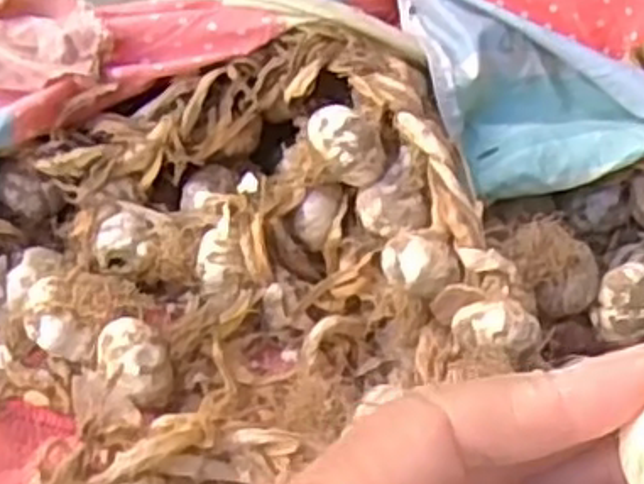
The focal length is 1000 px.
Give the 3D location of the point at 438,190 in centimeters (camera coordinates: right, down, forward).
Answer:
(7.4, -3.3, 63.2)

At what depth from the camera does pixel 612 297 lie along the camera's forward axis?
2.072 feet

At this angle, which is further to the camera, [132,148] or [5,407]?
[132,148]

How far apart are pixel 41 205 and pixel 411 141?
260 mm

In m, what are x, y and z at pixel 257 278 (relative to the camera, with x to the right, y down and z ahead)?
(-0.041, 0.023, 0.646)

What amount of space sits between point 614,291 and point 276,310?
0.218m

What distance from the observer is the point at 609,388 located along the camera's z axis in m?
0.176

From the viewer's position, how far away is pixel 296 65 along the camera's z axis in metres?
0.672

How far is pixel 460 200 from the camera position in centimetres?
62.3

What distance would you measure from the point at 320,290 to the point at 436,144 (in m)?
0.123

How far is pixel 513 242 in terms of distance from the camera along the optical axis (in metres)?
0.623

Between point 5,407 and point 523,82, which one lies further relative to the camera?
point 523,82

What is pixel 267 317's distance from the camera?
650mm

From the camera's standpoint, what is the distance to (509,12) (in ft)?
2.323

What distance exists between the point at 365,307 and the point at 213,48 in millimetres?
206

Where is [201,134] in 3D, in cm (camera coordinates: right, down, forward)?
(-8.1, -7.3, 68.0)

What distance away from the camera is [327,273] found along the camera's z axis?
66.6cm

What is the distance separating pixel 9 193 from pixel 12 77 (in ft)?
0.269

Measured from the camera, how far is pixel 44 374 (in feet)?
2.038

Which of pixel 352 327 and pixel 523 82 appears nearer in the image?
pixel 352 327

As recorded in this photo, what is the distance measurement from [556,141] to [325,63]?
168mm
